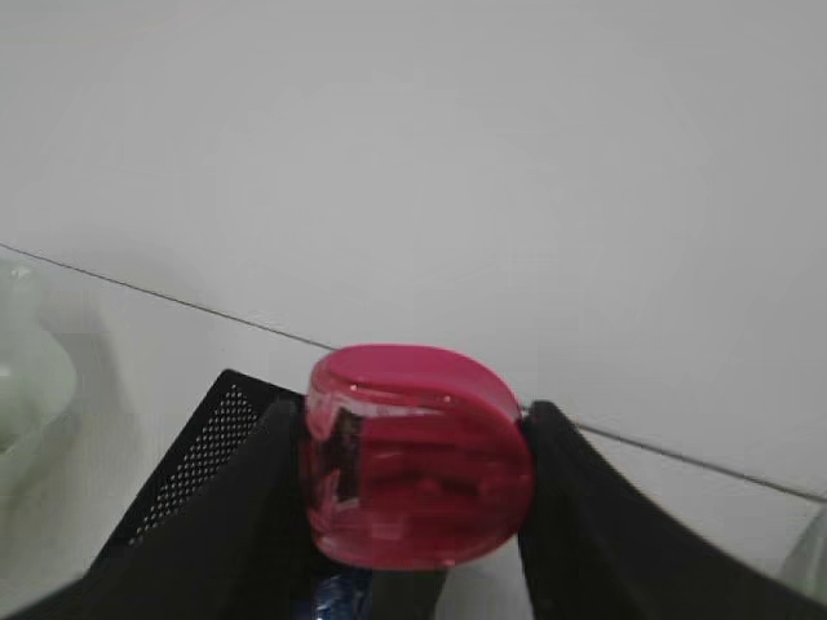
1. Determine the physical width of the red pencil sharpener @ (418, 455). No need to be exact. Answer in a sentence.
Edge to edge, the red pencil sharpener @ (418, 455) spans 4 centimeters.
